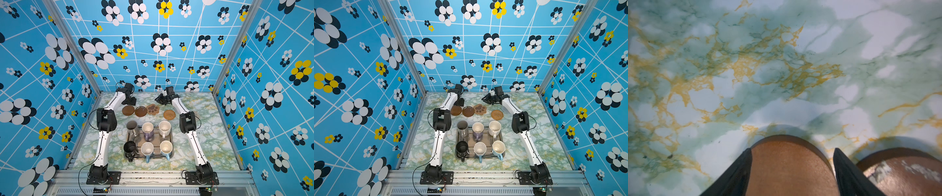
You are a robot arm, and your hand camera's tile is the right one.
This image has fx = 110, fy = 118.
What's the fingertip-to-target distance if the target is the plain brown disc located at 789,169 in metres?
0.027 meters
